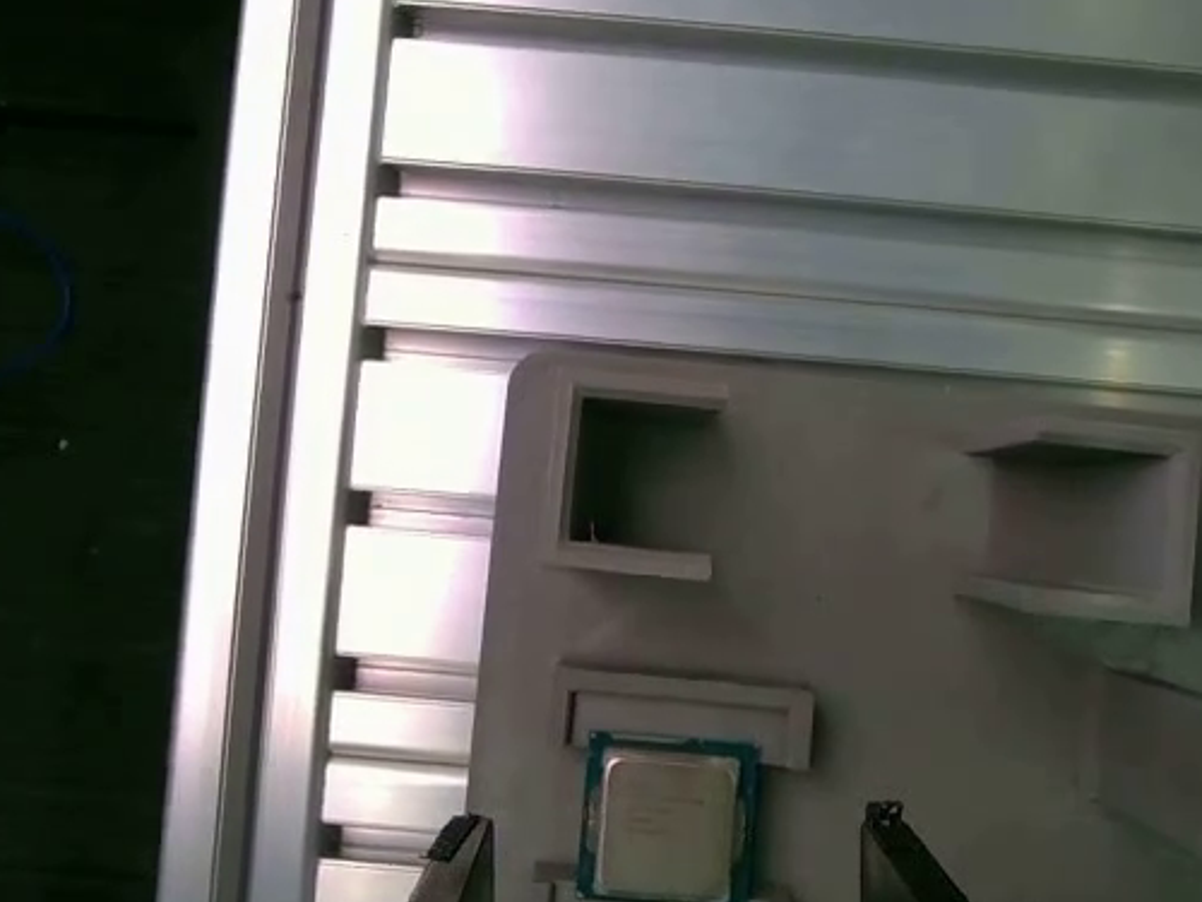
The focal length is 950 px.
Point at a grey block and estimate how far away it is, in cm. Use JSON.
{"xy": [599, 701], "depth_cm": 21.1}
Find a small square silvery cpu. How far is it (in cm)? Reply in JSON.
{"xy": [667, 831], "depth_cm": 20.5}
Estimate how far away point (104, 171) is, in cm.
109.9
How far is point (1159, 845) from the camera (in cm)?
22.0
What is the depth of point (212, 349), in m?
0.23
